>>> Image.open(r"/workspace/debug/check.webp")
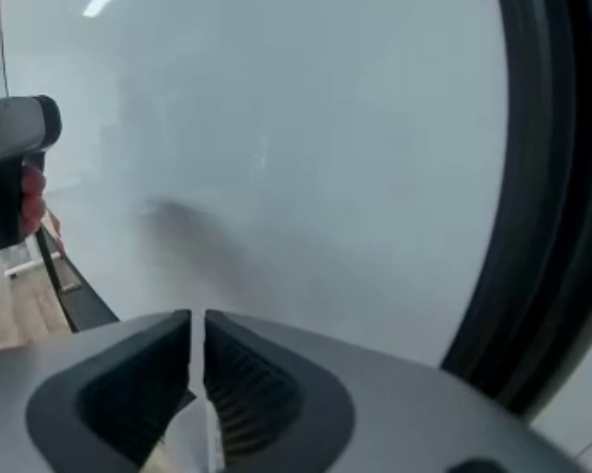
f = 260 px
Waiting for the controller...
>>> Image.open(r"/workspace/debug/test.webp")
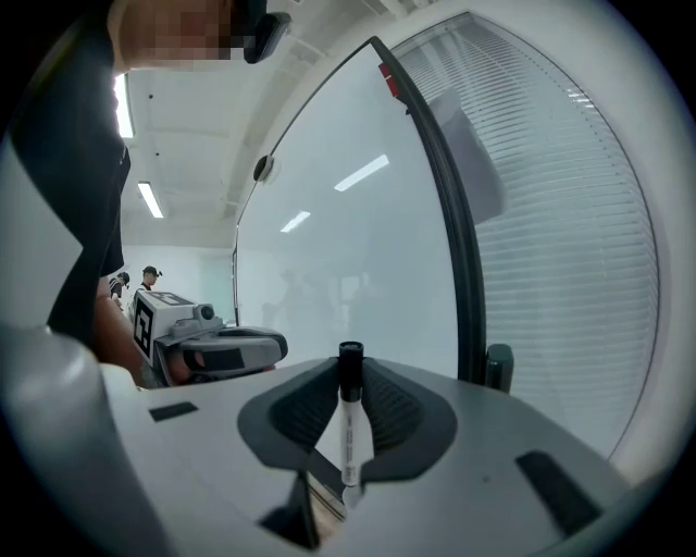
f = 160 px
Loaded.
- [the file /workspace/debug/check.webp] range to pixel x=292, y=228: 12.7 centimetres
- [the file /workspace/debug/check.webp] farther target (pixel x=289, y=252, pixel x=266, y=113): pixel x=289, y=252
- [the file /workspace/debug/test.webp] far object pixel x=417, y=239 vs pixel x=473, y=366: pixel x=417, y=239
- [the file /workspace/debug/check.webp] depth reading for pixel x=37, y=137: 6.9 centimetres
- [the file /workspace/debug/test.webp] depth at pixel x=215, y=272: 348.7 centimetres
